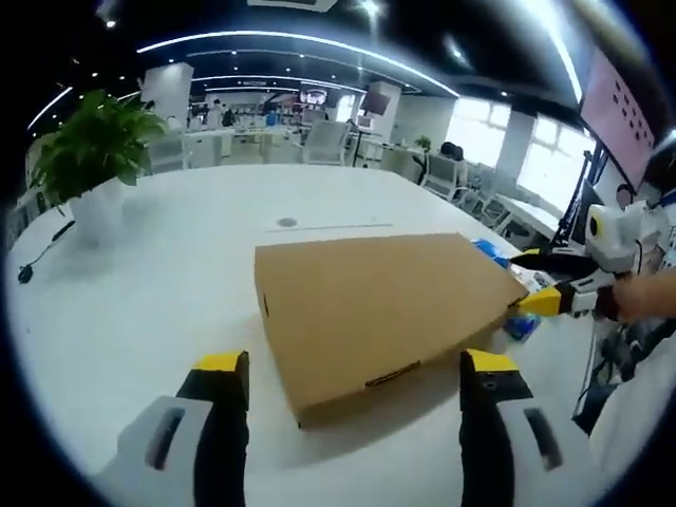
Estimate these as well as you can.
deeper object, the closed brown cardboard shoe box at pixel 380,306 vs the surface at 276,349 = closed brown cardboard shoe box at pixel 380,306
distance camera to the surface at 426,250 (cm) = 25.4
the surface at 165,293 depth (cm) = 22.5
